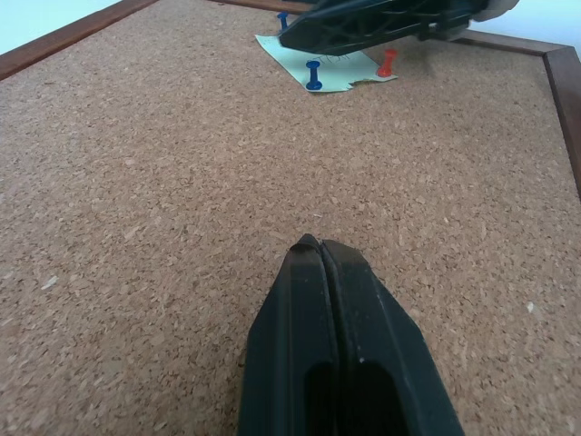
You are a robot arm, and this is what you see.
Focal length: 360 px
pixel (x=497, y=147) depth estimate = 14.8cm
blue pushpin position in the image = (x=313, y=74)
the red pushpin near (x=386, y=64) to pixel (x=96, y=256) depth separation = 7.9cm
